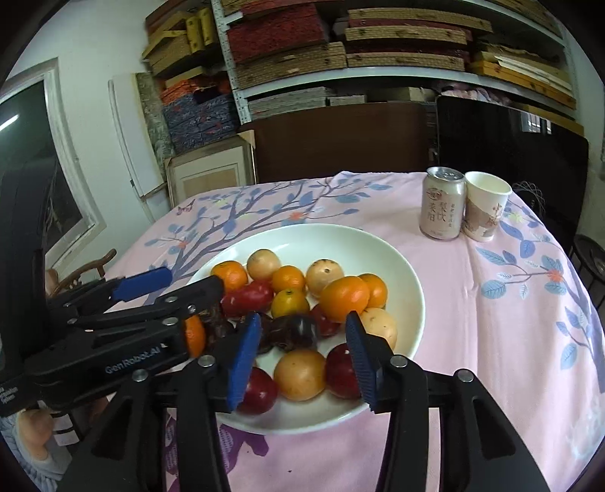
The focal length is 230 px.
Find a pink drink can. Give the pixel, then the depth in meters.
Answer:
(442, 208), 0.258 meters

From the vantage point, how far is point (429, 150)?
840 mm

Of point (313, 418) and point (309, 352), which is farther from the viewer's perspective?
point (309, 352)

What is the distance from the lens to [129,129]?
920 millimetres

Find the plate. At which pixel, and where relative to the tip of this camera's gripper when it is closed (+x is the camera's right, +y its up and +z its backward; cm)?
(377, 242), offset (8.4, 5.5, -12.9)

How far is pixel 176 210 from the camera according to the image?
22.37 inches

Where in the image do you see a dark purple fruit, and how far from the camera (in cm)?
(297, 332), 17.5 cm

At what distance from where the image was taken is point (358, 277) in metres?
0.18

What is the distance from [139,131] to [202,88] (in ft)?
1.55

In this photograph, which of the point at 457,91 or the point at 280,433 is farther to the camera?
the point at 457,91

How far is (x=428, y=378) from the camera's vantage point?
68mm

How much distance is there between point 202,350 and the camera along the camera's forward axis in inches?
7.18

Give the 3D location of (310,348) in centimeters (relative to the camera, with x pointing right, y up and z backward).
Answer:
(0.5, -7.0, -17.3)

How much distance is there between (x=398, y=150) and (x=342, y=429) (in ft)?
3.39

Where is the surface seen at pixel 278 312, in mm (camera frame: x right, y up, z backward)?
(-23, -49, -205)

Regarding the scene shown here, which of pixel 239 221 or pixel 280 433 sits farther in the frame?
pixel 239 221

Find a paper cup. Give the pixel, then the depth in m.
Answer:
(484, 206), 0.229 m

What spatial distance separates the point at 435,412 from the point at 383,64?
43.79 inches

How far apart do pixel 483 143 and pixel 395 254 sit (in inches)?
35.20

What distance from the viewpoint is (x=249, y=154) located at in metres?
1.04

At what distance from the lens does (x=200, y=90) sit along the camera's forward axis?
1.07m
